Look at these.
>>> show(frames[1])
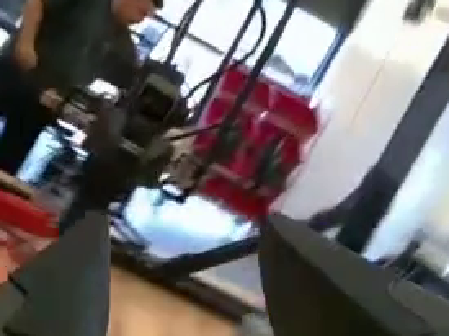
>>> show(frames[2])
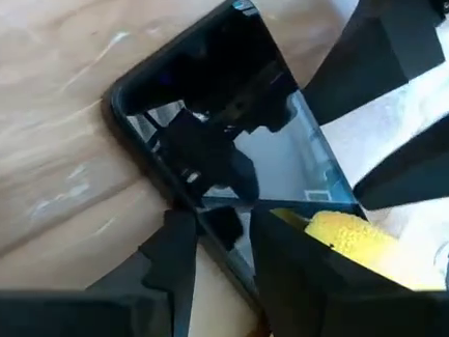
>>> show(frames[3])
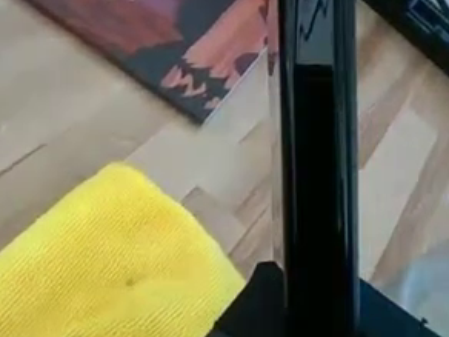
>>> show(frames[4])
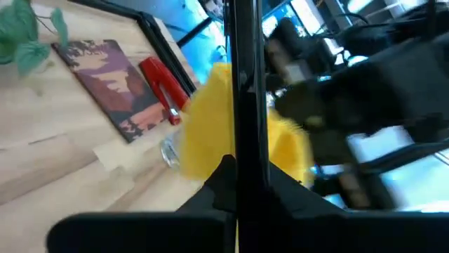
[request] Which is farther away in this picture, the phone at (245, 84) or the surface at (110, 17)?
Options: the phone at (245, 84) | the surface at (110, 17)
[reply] the surface at (110, 17)
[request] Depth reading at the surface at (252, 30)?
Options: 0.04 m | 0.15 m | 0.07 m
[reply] 0.07 m
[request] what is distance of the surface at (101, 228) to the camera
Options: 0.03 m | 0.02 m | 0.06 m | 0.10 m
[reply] 0.03 m
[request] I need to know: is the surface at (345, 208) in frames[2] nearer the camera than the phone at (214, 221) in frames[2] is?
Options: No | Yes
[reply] No
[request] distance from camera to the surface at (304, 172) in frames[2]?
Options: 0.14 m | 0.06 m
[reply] 0.14 m
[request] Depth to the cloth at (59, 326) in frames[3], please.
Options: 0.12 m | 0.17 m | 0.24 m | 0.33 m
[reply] 0.24 m
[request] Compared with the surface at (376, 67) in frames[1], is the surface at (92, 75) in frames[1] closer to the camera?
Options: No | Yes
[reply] Yes
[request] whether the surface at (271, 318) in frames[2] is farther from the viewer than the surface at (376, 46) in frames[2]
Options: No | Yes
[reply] No
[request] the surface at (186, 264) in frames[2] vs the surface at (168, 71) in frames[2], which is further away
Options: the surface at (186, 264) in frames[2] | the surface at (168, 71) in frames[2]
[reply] the surface at (168, 71) in frames[2]
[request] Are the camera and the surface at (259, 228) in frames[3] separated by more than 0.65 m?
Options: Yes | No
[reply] No
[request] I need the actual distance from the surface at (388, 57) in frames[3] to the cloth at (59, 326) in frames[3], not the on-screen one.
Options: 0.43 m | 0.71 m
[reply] 0.43 m
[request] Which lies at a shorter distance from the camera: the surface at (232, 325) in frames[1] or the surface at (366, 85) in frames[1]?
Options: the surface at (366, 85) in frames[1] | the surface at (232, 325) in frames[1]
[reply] the surface at (232, 325) in frames[1]
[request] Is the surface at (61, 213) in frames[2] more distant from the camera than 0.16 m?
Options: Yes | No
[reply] No
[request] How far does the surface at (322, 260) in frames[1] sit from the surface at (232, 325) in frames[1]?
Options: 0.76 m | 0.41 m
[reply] 0.76 m
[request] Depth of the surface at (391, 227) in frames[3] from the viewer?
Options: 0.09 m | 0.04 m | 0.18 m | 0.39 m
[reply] 0.39 m
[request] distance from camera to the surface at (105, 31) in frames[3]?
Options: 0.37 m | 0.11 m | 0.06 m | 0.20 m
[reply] 0.37 m
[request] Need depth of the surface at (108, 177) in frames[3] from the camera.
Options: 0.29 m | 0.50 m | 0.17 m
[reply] 0.29 m
